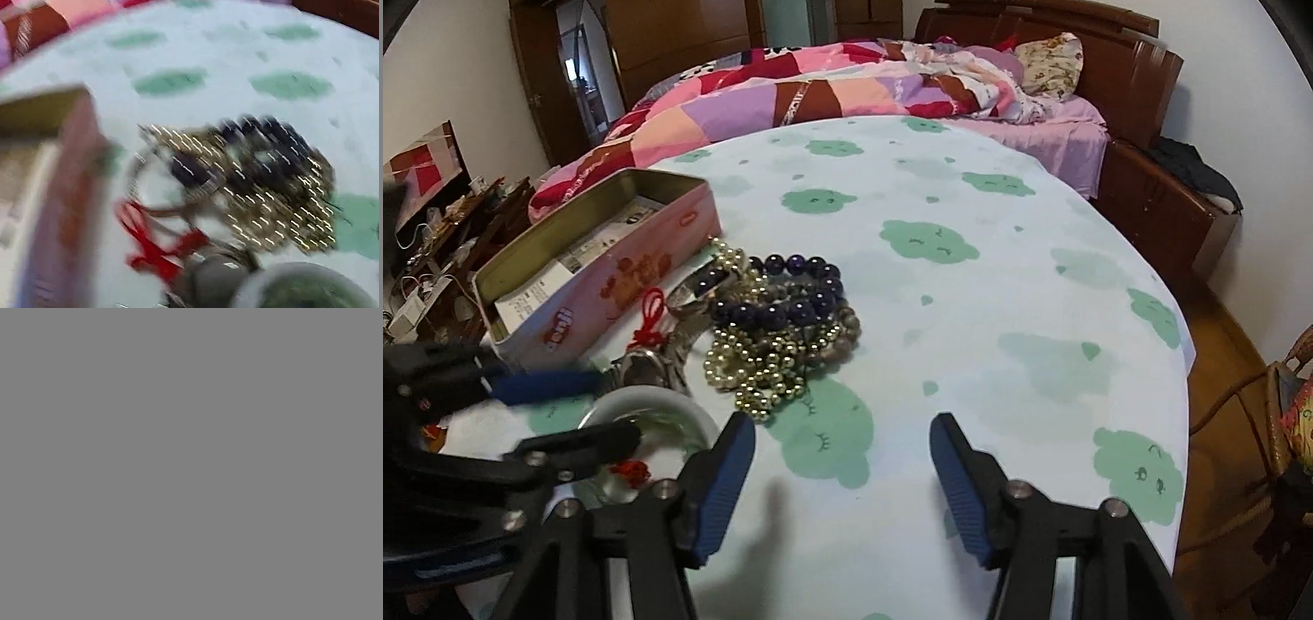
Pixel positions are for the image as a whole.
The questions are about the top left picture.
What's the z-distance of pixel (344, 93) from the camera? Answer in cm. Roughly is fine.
~26 centimetres
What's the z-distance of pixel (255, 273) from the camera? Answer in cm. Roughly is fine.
~13 centimetres
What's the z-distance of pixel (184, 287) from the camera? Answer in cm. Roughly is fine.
~13 centimetres
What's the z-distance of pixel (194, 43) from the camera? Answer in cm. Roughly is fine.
~35 centimetres
